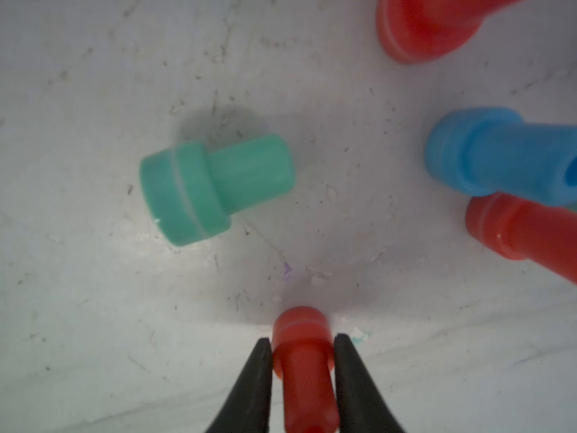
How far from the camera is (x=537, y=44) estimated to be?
0.07m

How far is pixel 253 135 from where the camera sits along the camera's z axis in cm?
8.2

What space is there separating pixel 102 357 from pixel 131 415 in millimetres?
36

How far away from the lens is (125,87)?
0.08 metres

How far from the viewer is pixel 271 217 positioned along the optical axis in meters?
0.09

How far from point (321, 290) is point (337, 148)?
5.6 centimetres

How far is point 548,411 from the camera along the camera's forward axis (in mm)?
143

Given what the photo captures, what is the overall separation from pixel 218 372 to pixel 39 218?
0.299ft

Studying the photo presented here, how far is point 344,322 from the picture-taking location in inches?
4.39

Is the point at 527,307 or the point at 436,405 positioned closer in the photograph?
the point at 527,307

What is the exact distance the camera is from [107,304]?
102 millimetres

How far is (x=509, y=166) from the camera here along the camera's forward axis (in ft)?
0.20

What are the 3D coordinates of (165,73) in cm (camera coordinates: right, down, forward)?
(-3.7, -4.1, 7.5)

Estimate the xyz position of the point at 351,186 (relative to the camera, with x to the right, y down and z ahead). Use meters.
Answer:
(0.024, -0.011, 0.090)

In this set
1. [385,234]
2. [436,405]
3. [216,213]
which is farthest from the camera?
[436,405]

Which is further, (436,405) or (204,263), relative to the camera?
(436,405)

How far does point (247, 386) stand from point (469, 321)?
11.0cm

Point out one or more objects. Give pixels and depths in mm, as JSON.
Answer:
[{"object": "red stamp", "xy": [302, 360], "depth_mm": 84}, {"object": "cap", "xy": [302, 314], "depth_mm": 103}]
